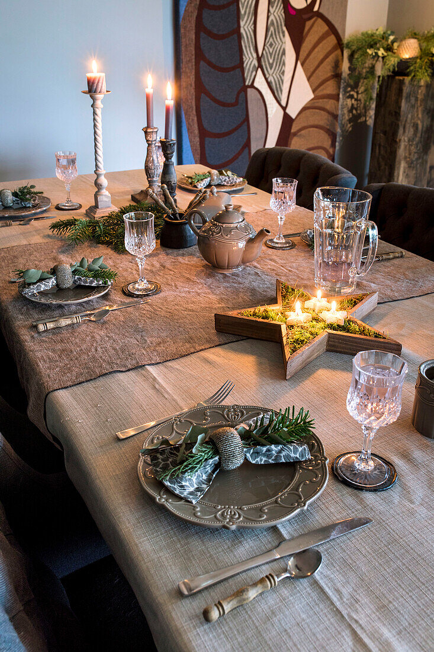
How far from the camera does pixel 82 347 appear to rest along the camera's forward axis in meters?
1.03

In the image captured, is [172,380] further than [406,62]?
No

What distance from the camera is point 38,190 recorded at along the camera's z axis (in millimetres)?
2195

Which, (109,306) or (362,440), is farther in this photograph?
(109,306)

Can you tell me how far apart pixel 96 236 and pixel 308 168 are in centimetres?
110

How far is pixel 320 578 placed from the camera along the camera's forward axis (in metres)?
0.58

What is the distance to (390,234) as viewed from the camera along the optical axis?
6.11ft

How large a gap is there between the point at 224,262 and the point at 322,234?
0.28 m

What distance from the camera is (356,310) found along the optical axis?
1078 millimetres

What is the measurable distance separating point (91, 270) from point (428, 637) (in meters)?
1.03

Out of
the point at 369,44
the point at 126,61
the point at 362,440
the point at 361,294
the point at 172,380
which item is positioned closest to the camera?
the point at 362,440

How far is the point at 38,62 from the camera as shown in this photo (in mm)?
2934

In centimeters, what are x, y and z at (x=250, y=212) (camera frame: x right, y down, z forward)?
(12, -40, 188)

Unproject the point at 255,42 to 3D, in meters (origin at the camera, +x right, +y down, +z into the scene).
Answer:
(0.26, -1.90, 3.55)

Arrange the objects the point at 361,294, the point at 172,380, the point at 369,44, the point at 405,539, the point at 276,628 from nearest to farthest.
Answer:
1. the point at 276,628
2. the point at 405,539
3. the point at 172,380
4. the point at 361,294
5. the point at 369,44

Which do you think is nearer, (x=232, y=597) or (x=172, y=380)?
(x=232, y=597)

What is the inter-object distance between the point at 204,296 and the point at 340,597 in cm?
80

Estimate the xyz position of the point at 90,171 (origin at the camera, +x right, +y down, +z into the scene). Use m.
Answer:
(-0.81, -0.98, 3.37)

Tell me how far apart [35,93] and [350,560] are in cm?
310

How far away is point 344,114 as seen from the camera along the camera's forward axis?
13.6 feet

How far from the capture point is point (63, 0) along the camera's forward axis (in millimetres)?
2869

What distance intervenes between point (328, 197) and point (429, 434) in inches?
30.2

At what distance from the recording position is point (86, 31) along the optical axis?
3.00 m
